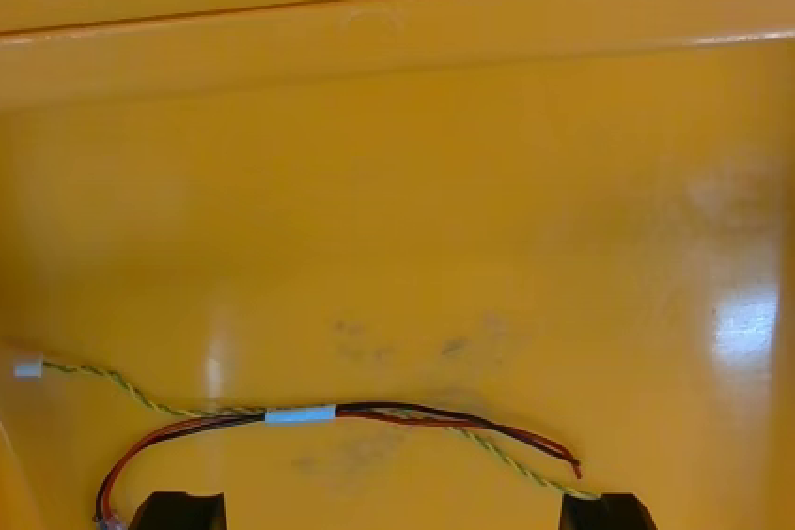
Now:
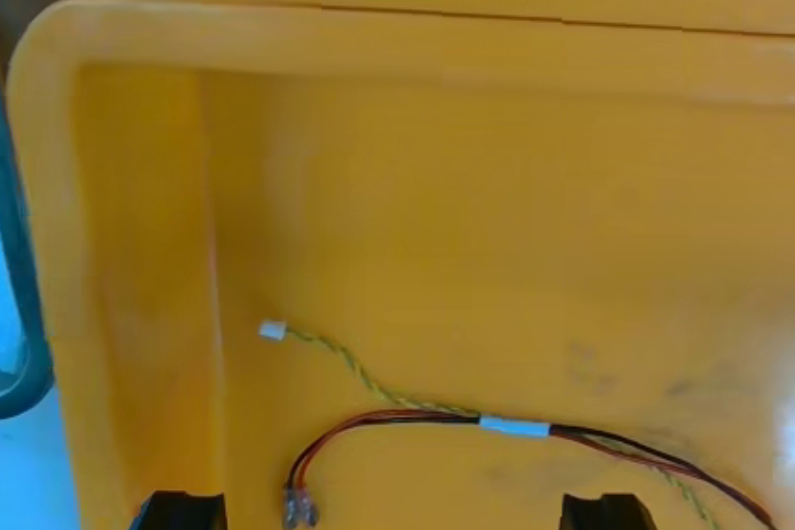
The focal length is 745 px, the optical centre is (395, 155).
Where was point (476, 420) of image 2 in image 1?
[262, 416]
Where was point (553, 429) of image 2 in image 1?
[340, 409]
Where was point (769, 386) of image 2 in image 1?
[536, 328]
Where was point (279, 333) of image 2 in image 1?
[36, 371]
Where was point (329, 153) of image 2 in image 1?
[35, 177]
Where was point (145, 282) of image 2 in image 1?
out of view
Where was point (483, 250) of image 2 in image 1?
[222, 248]
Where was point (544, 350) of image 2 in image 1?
[310, 335]
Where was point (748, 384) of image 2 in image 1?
[516, 330]
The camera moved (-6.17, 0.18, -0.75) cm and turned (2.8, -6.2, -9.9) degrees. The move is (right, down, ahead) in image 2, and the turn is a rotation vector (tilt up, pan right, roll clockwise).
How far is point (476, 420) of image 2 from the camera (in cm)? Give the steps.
Same point in image 1: (262, 416)
Lens distortion: small
Corrected for the turn = (262, 416) rotated by (-2.8, 6.2, 9.9) degrees = (296, 433)
Parallax in x = 296 - 476 = -180 px
Pixels from centre = 296 - 395 = -99 px
Depth = (focal length × move right - pixels from centre × move ahead) / parallax = (745 × (-6.17) - (-99) × (-0.75)) / (-180) = (-4596.65 - 74.25) / (-180) = -4670.9 / (-180) = 25.9 cm
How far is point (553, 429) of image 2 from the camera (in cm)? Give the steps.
Same point in image 1: (340, 409)
Lens distortion: small
Corrected for the turn = (340, 409) rotated by (-2.8, 6.2, 9.9) degrees = (374, 442)
Parallax in x = 374 - 553 = -179 px
Pixels from centre = 374 - 395 = -21 px
Depth = (focal length × move right - pixels from centre × move ahead) / parallax = (745 × (-6.17) - (-21) × (-0.75)) / (-179) = (-4596.65 - 15.75) / (-179) = -4612.4 / (-179) = 25.8 cm
